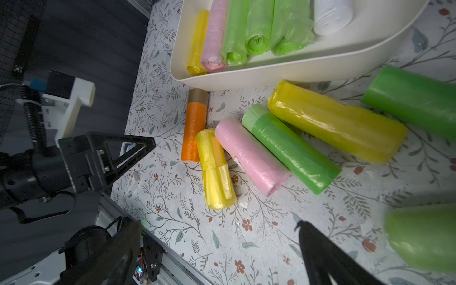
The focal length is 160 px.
<question>Reading the picture like a line of English text, which of the long roll at (368,135) or the pink roll at (265,170) would you reach last?</question>
<answer>The long roll</answer>
<question>If the gripper pulled the green roll at (315,170) sideways toward itself, which way would the green roll at (315,170) slide, right or left, from the camera's view?</question>
<answer>Left</answer>
<question>Suppose someone pokes the long roll at (368,135) so it slides right in the picture; does it go toward the centre or away from the centre of the frame?</question>
<answer>Away from the centre</answer>
<question>To spot the green roll at (315,170) near the beginning of an edge-to-edge sweep of the photo, should the sweep begin at the left or right edge?</question>
<answer>Right</answer>
